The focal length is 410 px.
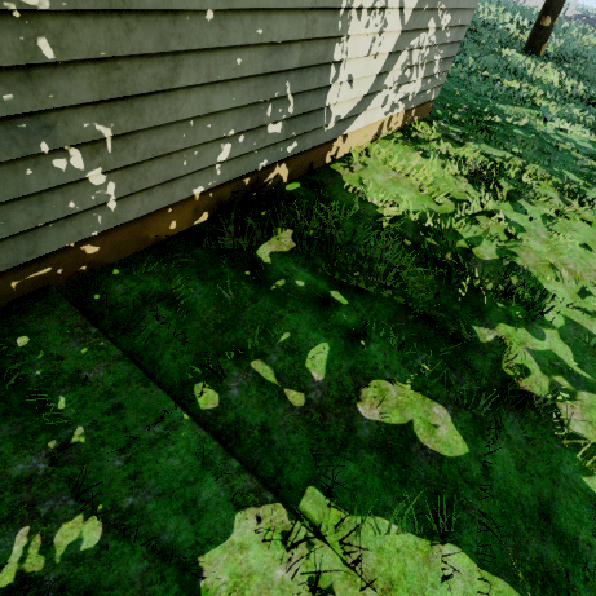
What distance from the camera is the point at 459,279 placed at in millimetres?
4354

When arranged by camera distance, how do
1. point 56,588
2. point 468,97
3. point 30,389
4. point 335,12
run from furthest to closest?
point 468,97 > point 335,12 > point 30,389 > point 56,588

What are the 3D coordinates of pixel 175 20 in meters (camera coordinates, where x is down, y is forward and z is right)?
(-1.84, 2.63, -0.81)

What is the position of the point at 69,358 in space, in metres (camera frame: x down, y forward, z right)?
(0.40, 2.75, -1.53)

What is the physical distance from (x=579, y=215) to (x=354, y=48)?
4300mm

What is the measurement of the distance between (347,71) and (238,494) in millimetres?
4511

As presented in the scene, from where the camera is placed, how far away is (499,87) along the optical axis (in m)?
11.2

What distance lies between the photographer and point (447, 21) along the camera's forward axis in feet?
20.5

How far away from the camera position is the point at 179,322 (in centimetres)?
321

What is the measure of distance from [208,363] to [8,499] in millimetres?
1317

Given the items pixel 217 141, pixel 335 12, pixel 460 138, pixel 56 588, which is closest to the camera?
pixel 56 588

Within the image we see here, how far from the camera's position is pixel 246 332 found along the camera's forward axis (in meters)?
3.29

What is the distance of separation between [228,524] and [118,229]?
2.33 metres

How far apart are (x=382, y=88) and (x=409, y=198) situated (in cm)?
165

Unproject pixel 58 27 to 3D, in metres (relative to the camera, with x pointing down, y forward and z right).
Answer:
(-1.45, 2.13, -1.29)

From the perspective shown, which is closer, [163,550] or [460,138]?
[163,550]

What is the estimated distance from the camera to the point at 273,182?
4.87 m

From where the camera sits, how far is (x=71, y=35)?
2.19 m

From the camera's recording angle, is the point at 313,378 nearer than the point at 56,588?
No

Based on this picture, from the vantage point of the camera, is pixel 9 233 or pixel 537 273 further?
pixel 537 273

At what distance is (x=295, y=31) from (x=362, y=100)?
206 centimetres

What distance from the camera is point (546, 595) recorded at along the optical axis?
2.47m

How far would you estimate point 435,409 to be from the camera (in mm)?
3194
